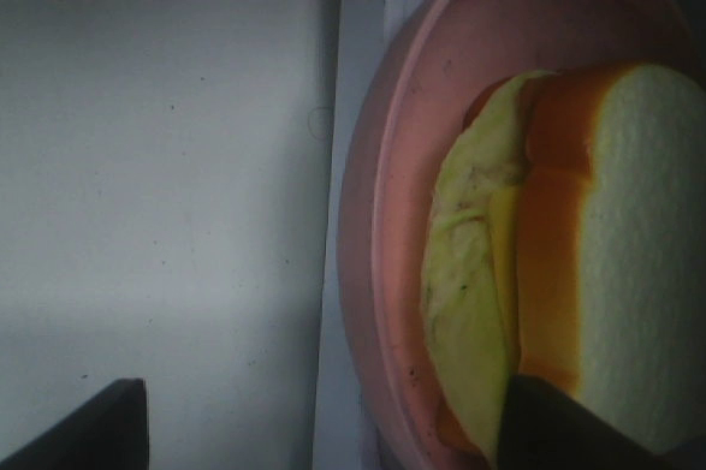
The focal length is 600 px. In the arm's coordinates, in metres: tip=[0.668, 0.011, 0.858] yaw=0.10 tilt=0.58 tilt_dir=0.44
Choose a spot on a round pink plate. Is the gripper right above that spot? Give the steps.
Round pink plate: pixel (392, 242)
Spot straight below the gripper: (148, 300)
Offset right in the picture: about 0.066 m
Offset up in the picture: about 0.024 m
Picture right, in the arm's axes = (cos(yaw), sin(yaw)) = (cos(0.10), sin(0.10)) = (0.995, 0.100)
Picture up, in the arm's axes = (-sin(yaw), cos(yaw)) = (-0.100, 0.995)
Move = offset right * picture right + offset up * picture up = 0.066 * (0.995, 0.100) + 0.024 * (-0.100, 0.995) = (0.063, 0.030) m
New position = tip + move = (0.668, 0.011) + (0.063, 0.030) = (0.731, 0.041) m
Distance to move = sqrt(0.063^2 + 0.030^2) = 0.070 m
Lined up (within 0.02 m)? 0.070 >= 0.02, so no
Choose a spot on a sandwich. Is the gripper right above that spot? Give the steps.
Sandwich: pixel (543, 251)
Spot straight below the gripper: (148, 300)
Offset right in the picture: about 0.106 m
Offset up in the picture: about 0.021 m
Picture right, in the arm's axes = (cos(yaw), sin(yaw)) = (cos(0.10), sin(0.10)) = (0.995, 0.100)
Picture up, in the arm's axes = (-sin(yaw), cos(yaw)) = (-0.100, 0.995)
Move = offset right * picture right + offset up * picture up = 0.106 * (0.995, 0.100) + 0.021 * (-0.100, 0.995) = (0.103, 0.031) m
New position = tip + move = (0.668, 0.011) + (0.103, 0.031) = (0.771, 0.042) m
Distance to move = sqrt(0.103^2 + 0.031^2) = 0.108 m
Lined up (within 0.02 m)? 0.108 >= 0.02, so no
